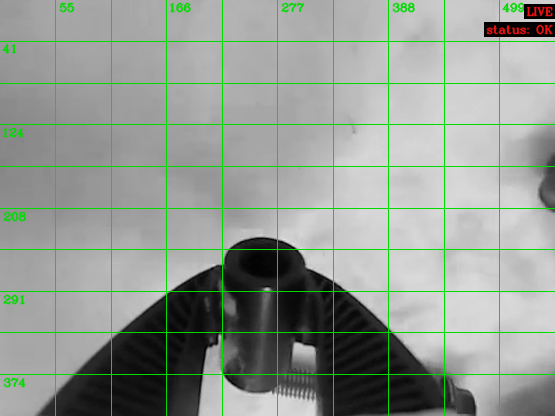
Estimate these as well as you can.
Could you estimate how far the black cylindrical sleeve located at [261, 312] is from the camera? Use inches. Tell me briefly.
Approximately 4.4 in.
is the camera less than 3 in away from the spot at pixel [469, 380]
No
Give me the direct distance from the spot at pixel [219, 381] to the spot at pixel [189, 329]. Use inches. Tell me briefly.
Looks like 2.9 in.
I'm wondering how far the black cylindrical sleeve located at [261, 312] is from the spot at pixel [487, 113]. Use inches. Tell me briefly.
I'd say 2.7 in.
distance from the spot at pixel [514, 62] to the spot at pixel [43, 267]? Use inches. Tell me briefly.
That's roughly 5.5 in.
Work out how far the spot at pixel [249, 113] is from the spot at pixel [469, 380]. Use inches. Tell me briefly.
roughly 4.4 in
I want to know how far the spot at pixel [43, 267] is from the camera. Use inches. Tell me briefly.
I'd say 6.0 in.
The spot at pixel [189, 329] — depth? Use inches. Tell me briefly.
Its depth is about 4.2 in.
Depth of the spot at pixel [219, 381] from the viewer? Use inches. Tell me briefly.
Roughly 6.7 in from the viewpoint.
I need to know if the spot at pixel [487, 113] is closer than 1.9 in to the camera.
No
